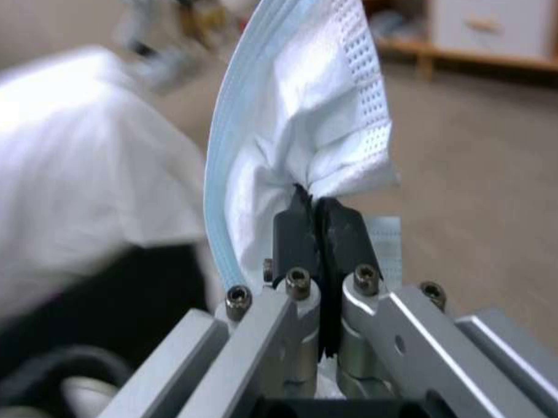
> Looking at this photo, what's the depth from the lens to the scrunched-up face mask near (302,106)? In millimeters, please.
Close to 128 mm.
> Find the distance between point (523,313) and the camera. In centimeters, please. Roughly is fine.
Around 66 cm.
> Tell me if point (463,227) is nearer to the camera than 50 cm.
No.
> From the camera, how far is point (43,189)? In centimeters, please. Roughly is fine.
I'd say 47 cm.
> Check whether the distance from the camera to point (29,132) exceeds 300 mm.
Yes.
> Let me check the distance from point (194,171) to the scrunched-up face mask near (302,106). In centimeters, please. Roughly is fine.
They're about 52 cm apart.
